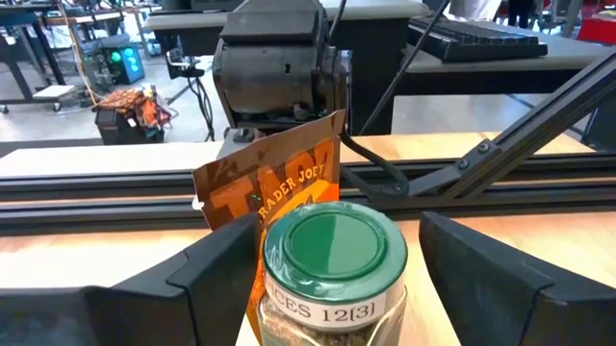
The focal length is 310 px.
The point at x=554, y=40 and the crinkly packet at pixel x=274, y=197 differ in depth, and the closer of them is the crinkly packet at pixel x=274, y=197.
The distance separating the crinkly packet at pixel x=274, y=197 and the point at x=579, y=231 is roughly 25.7 cm.
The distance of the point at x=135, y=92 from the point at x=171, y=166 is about 217.7 cm.
